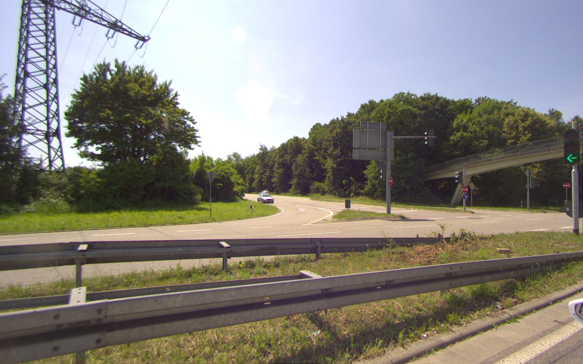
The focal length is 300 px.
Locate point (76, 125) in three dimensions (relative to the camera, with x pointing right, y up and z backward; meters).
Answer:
(-17.73, 4.63, -24.44)

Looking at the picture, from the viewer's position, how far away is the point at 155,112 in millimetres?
24098

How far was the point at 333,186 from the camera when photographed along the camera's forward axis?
72.3 metres

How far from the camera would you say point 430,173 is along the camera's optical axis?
50007mm

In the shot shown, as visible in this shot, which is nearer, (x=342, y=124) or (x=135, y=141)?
(x=135, y=141)

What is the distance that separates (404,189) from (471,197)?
9671 millimetres

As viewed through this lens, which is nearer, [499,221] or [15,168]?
[499,221]

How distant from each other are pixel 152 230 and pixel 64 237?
111 inches

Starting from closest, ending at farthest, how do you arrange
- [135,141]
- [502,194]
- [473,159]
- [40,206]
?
[40,206], [135,141], [473,159], [502,194]

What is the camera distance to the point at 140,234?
1035 centimetres

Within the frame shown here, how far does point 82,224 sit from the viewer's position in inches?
517

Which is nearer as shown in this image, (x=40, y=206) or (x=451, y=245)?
(x=451, y=245)

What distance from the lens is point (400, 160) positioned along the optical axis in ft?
163

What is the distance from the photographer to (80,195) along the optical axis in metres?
19.4

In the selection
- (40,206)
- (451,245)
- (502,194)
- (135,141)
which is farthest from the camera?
(502,194)

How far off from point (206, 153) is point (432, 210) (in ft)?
83.9

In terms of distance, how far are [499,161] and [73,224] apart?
43079mm

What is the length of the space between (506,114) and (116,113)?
55882 mm

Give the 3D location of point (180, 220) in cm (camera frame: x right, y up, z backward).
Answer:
(-621, -192, -1641)

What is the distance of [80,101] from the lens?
74.8ft

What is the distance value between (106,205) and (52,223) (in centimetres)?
647

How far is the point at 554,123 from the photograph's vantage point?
57.4m

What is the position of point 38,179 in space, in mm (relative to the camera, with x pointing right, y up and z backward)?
(-16373, 318, -19204)
